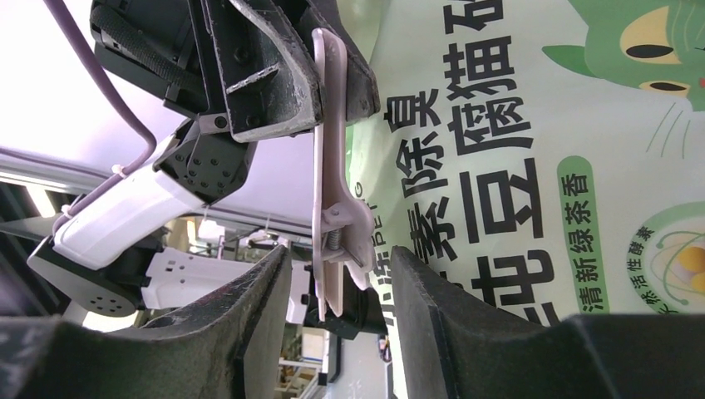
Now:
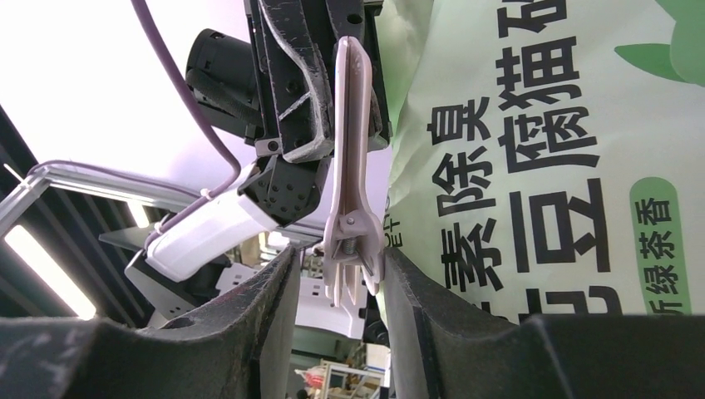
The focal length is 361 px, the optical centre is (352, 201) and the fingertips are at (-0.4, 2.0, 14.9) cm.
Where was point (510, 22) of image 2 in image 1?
[454, 19]
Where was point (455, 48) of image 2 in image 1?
[406, 41]
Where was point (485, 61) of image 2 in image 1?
[433, 56]
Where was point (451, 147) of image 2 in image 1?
[406, 133]
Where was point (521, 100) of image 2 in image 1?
[466, 92]
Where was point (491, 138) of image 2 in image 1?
[441, 124]
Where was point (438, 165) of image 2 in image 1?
[397, 150]
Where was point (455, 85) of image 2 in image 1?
[407, 77]
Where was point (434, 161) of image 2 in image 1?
[393, 147]
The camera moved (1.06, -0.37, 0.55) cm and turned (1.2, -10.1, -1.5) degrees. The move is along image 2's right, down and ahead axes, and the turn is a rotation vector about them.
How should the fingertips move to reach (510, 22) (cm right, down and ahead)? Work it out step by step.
Match in image 1: (454, 19)
Lens distortion: small
Corrected for the turn = (454, 19) rotated by (-1.2, 10.1, 1.5) degrees = (531, 20)
Shift in x = 531 - 510 = 21 px
Pixels from centre = 531 - 352 = 179 px
Depth = (focal length × move right - pixels from centre × move ahead) / shift = (361 × 1.06 - 179 × 0.55) / 21 = (382.66 - 98.45) / 21 = 284.21 / 21 = 13.5 cm
Right of the camera = (x - centre x) × depth / focal length = (510 - 352) × 13.5 / 361 = 5.9 cm
Down from the camera = (y - centre y) × depth / focal length = (22 - 201) × 13.5 / 361 = -6.7 cm
From the fingertips = (right, down, depth) - fingertips = (5.9, -6.7, 13.5) - (-0.4, 2.0, 14.9) = (6.3, -8.7, -1.4) cm
Is that point where the fingertips would close? no
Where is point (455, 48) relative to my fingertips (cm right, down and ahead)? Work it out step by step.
Match in image 1: (406, 41)
Lens distortion: small
Corrected for the turn = (406, 41) rotated by (-1.2, 10.1, 1.5) degrees = (477, 45)
Shift in x = 477 - 455 = 22 px
Pixels from centre = 477 - 352 = 125 px
Depth = (focal length × move right - pixels from centre × move ahead) / shift = (361 × 1.06 - 125 × 0.55) / 22 = (382.66 - 68.75) / 22 = 313.91 / 22 = 14.3 cm
Right of the camera = (x - centre x) × depth / focal length = (455 - 352) × 14.3 / 361 = 4.1 cm
Down from the camera = (y - centre y) × depth / focal length = (48 - 201) × 14.3 / 361 = -6.1 cm
From the fingertips = (right, down, depth) - fingertips = (4.1, -6.1, 14.3) - (-0.4, 2.0, 14.9) = (4.5, -8.1, -0.6) cm
Is that point where the fingertips would close? no
